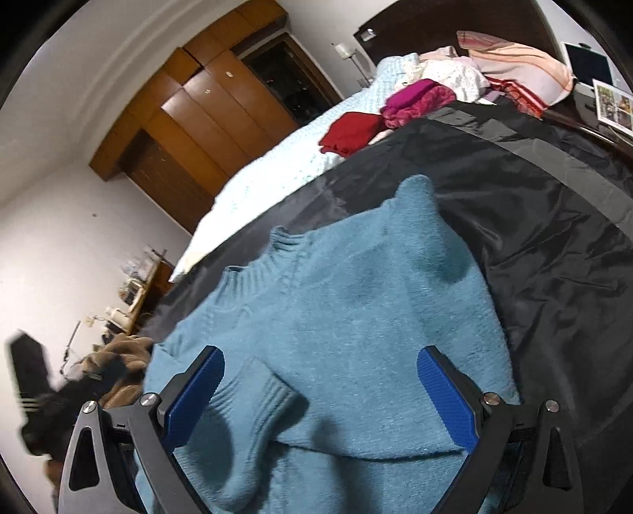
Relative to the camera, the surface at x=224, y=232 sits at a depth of 1056mm.
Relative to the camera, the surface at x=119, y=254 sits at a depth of 2197mm.
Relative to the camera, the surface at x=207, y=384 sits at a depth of 89mm.
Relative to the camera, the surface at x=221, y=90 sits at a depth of 2177mm.
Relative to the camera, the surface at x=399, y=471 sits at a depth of 86mm.
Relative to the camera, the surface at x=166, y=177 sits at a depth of 3064mm.
